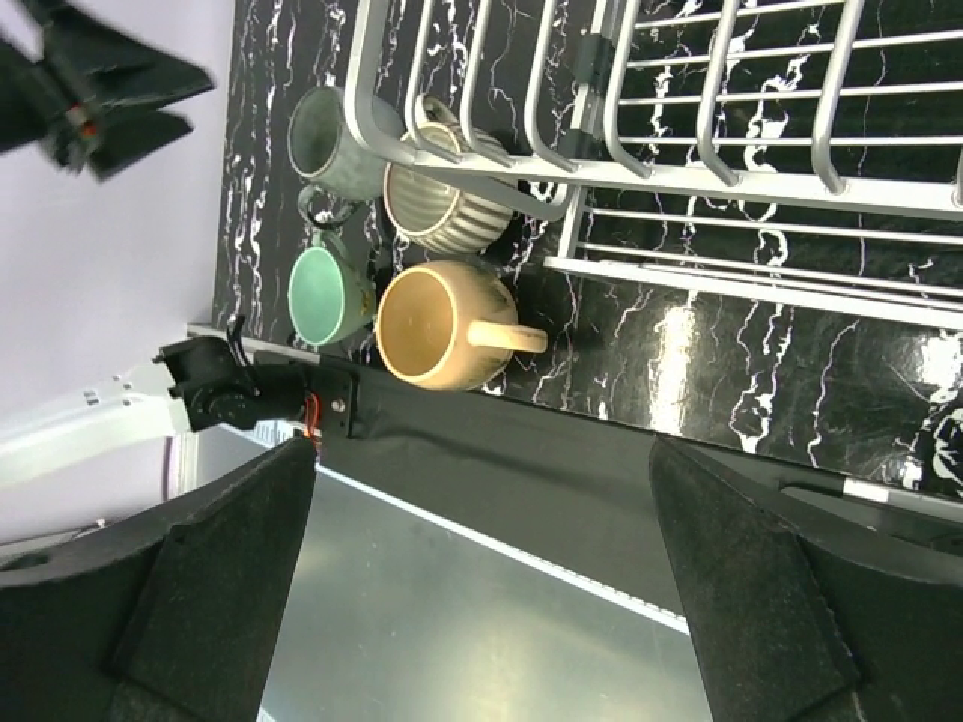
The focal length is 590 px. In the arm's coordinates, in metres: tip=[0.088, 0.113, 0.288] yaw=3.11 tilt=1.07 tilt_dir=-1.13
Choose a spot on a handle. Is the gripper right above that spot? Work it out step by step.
Handle: at (506, 337)
Where the gripper would land: (775, 403)
Offset right in the picture ~ -0.151 m
Offset up in the picture ~ 0.045 m
Picture right, in the arm's axes = (cos(yaw), sin(yaw)) = (cos(3.11), sin(3.11)) = (-1.000, 0.032)
Picture up, in the arm's axes = (-sin(yaw), cos(yaw)) = (-0.032, -1.000)
Move = offset right * picture right + offset up * picture up = -0.151 * (-1.000, 0.032) + 0.045 * (-0.032, -1.000) = (0.150, -0.050) m
New position = tip + move = (0.088, 0.113) + (0.150, -0.050) = (0.238, 0.063) m
Distance to move = sqrt(0.150**2 + (-0.050)**2) = 0.158 m
Lined up (within 0.02 m)? 0.158 >= 0.02, so no
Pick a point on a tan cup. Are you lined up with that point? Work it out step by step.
Tan cup: at (437, 316)
Where the gripper would land: (775, 403)
Offset right in the picture ~ -0.242 m
Offset up in the picture ~ 0.068 m
Picture right, in the arm's axes = (cos(yaw), sin(yaw)) = (cos(3.11), sin(3.11)) = (-1.000, 0.032)
Picture up, in the arm's axes = (-sin(yaw), cos(yaw)) = (-0.032, -1.000)
Move = offset right * picture right + offset up * picture up = -0.242 * (-1.000, 0.032) + 0.068 * (-0.032, -1.000) = (0.240, -0.076) m
New position = tip + move = (0.088, 0.113) + (0.240, -0.076) = (0.328, 0.037) m
Distance to move = sqrt(0.240**2 + (-0.076)**2) = 0.252 m
Lined up (within 0.02 m)? 0.252 >= 0.02, so no
